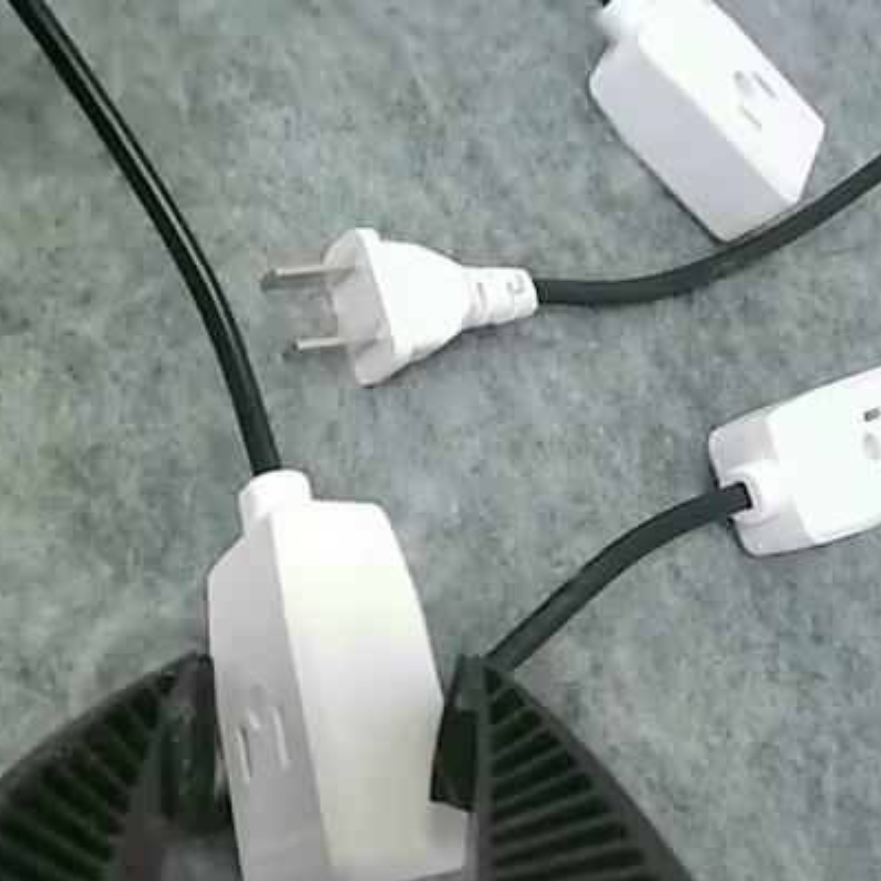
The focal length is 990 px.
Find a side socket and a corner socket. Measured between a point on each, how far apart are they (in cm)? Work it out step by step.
Side socket: pixel (835, 460), depth ≈ 19.7 cm
Corner socket: pixel (701, 111), depth ≈ 20.5 cm
Gap across the image ≈ 7.6 cm
Depth gap = 20.5 - 19.7 = 0.8 cm
Straight-line distance = sqrt(gap across the image^2 + depth gap^2) = sqrt(7.6^2 + 0.8^2) = 7.6 cm
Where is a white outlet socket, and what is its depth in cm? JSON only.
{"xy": [316, 584], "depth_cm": 12.7}
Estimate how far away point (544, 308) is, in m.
0.20
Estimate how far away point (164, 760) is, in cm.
11.0
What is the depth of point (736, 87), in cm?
21.0
